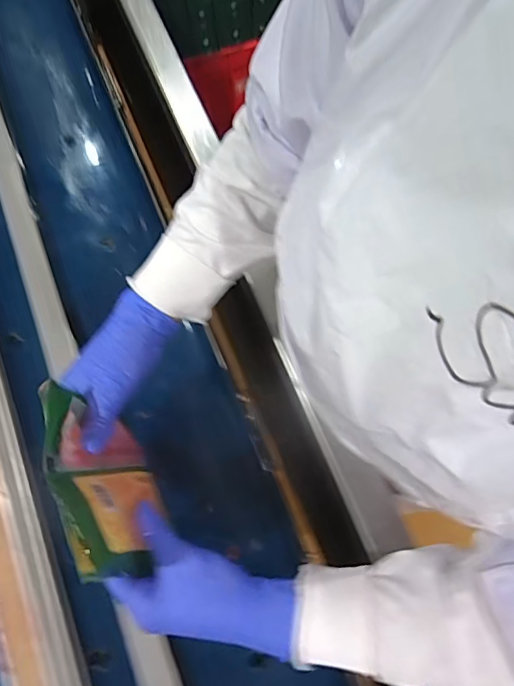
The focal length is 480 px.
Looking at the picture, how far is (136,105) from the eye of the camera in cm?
103.6

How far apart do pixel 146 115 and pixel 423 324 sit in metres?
1.037

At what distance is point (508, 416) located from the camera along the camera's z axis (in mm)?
181

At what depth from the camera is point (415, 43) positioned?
0.174 meters

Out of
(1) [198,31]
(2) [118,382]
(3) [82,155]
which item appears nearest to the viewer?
(2) [118,382]

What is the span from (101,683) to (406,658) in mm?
279

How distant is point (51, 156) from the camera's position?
602mm

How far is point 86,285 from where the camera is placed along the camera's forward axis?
55.9 cm

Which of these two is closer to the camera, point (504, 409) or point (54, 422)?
point (504, 409)

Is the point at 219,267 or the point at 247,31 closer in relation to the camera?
the point at 219,267

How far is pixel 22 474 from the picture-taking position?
46.8 cm

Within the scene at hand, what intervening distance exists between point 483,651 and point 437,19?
0.337m

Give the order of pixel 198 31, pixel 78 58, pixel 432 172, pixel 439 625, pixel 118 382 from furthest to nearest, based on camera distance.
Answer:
pixel 198 31, pixel 78 58, pixel 118 382, pixel 439 625, pixel 432 172

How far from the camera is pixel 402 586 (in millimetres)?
336

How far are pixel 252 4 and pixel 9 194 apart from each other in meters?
0.734

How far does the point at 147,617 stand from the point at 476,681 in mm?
219

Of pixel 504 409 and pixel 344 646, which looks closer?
pixel 504 409

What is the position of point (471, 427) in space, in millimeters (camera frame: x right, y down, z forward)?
(86, 34, 192)

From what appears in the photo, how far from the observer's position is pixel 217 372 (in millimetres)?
568

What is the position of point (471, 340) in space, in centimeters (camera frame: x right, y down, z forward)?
(7.9, -0.1, 17.6)

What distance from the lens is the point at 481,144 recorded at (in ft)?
0.504

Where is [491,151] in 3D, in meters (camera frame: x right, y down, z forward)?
(0.075, -0.061, 0.153)

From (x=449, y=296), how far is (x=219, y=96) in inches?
43.80
